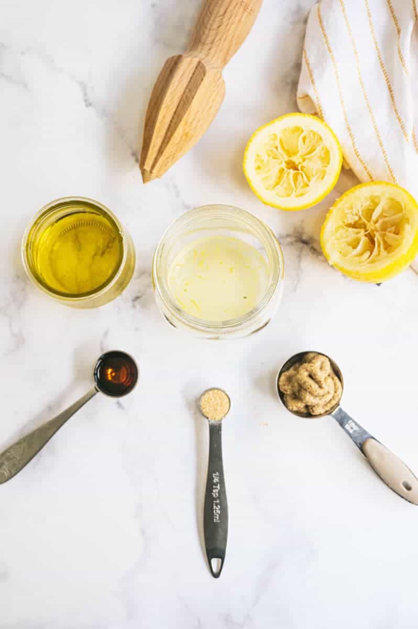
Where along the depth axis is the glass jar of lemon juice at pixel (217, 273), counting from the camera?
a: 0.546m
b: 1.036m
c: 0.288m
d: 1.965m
a: 0.546m
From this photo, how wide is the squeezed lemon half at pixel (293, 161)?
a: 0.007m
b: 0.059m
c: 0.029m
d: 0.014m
b: 0.059m
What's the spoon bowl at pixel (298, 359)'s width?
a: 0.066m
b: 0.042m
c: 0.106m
b: 0.042m
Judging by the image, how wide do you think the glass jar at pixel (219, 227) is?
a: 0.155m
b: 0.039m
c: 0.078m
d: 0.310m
c: 0.078m
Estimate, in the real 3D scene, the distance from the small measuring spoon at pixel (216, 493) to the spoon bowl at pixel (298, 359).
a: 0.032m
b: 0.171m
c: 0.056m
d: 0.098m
d: 0.098m
